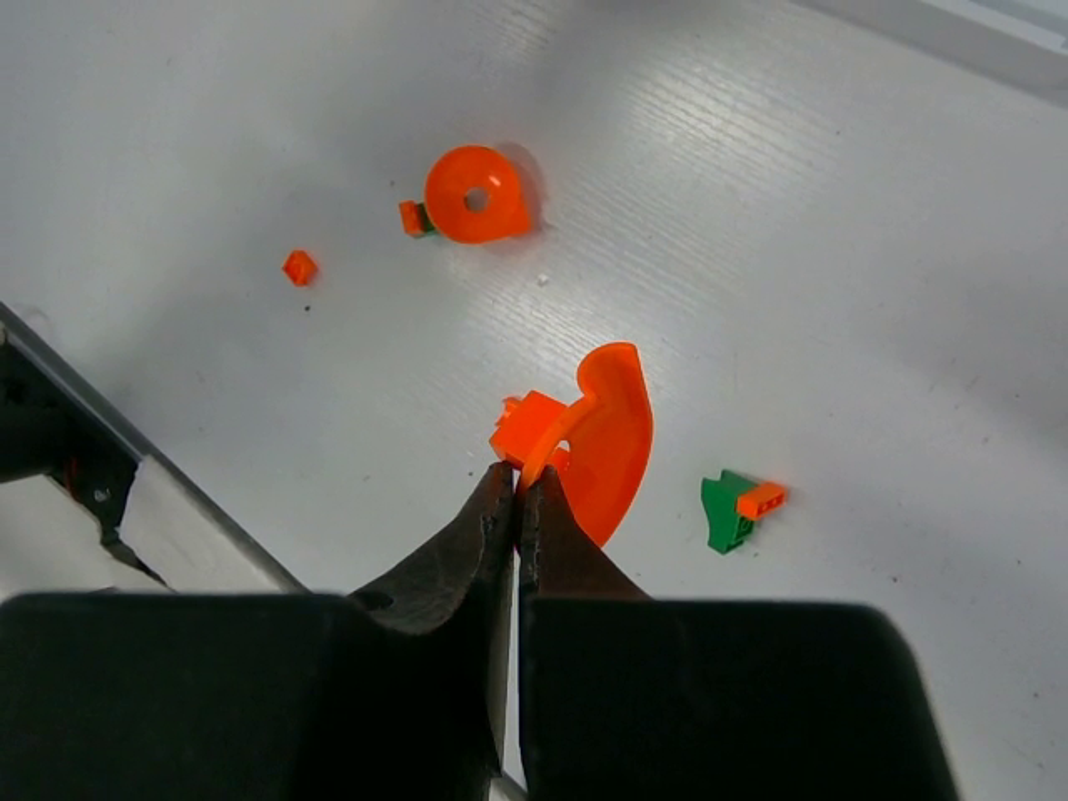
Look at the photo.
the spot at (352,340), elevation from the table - 0.0 cm
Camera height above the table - 30.1 cm
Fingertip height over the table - 17.7 cm
